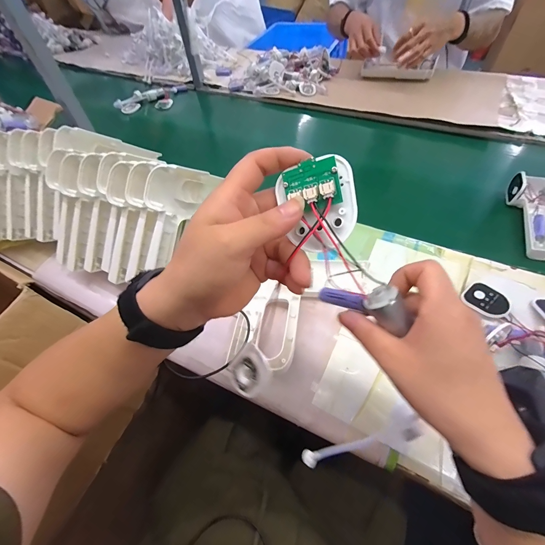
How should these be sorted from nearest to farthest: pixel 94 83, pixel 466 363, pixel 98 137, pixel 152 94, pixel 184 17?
pixel 466 363
pixel 98 137
pixel 184 17
pixel 152 94
pixel 94 83

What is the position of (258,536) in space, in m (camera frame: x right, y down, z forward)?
(-0.016, 0.299, 0.319)

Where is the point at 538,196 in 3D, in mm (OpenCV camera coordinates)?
(494, -142, 523)

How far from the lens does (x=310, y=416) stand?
35.6 centimetres

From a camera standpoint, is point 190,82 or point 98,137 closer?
point 98,137

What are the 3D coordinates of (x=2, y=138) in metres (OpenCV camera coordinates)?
(-0.459, -0.227, 0.479)

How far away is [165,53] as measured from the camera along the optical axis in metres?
1.001

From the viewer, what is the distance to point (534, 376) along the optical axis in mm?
192

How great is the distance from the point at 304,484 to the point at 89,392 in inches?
16.57

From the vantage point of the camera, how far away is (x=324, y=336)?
0.410 meters

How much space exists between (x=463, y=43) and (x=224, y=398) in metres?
1.193

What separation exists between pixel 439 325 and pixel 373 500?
379mm

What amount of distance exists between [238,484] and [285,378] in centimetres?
17.9

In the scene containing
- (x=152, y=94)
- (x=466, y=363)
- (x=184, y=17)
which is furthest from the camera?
(x=152, y=94)

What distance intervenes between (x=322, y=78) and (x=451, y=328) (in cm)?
98.4

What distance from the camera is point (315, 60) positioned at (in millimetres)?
923

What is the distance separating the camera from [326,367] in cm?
38.2

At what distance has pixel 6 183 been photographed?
1.635ft

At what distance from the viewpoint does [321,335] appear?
41.1cm

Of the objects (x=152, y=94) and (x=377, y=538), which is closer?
(x=377, y=538)

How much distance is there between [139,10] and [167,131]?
1.606 ft

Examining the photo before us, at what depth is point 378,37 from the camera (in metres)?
0.841

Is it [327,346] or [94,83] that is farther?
[94,83]
